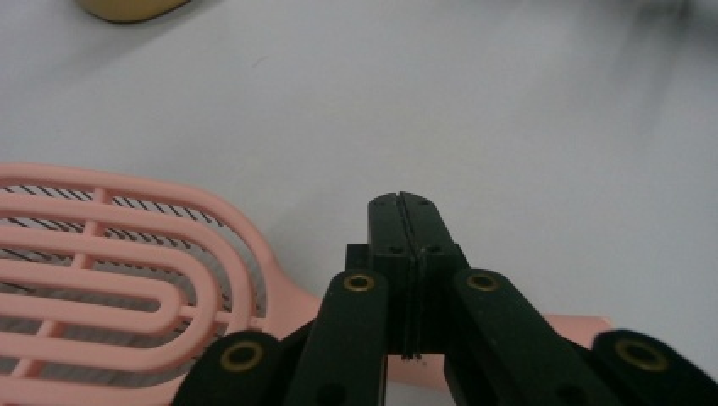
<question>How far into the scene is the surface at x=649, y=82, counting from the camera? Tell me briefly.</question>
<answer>0.231 metres or so.</answer>
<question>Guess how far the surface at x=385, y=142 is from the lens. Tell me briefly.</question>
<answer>Depth: 0.183 metres.</answer>
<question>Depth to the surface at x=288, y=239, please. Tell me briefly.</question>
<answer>Around 0.150 metres.</answer>
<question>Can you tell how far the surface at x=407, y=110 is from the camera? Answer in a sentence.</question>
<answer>The surface at x=407, y=110 sits about 0.196 metres away.</answer>
